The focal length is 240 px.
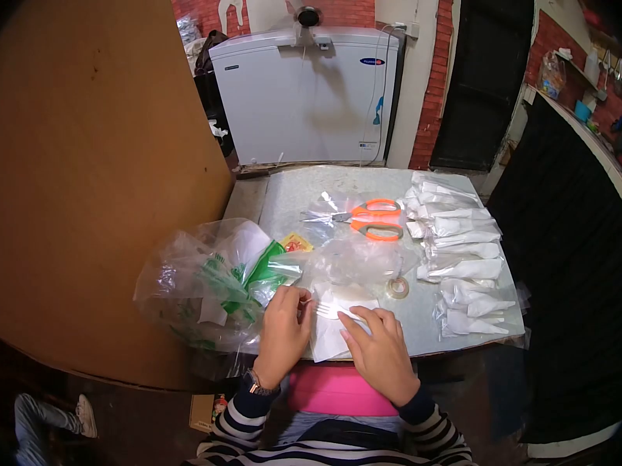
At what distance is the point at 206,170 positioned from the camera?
1.446 ft

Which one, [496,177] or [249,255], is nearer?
[249,255]

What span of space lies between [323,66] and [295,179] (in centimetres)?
78.7

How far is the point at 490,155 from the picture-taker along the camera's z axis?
40.10 inches

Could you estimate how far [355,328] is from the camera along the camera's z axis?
0.312 meters

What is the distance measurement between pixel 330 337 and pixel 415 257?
8.33 inches

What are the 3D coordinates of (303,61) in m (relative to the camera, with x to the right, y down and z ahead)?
(-0.028, -0.802, 0.910)

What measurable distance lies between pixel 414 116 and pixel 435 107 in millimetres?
111

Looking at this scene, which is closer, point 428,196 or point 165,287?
point 165,287

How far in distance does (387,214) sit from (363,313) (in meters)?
0.228

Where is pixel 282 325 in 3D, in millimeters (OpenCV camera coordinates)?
(-35, 116, 282)

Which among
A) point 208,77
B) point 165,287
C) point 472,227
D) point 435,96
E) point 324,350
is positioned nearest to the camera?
point 165,287

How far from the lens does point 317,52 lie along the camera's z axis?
2.869 ft

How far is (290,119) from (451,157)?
915 millimetres

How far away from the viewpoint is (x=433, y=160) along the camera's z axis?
1.115m

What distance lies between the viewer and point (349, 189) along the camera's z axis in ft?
1.741

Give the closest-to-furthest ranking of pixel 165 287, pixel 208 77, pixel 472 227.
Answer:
pixel 165 287
pixel 472 227
pixel 208 77

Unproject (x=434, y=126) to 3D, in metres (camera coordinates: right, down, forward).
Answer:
(0.571, -0.492, 0.917)

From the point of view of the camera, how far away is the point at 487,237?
0.355m

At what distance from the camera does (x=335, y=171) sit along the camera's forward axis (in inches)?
22.25

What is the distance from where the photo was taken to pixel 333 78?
1000mm

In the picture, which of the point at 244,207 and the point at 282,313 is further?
the point at 244,207

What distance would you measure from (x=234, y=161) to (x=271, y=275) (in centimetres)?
128.6
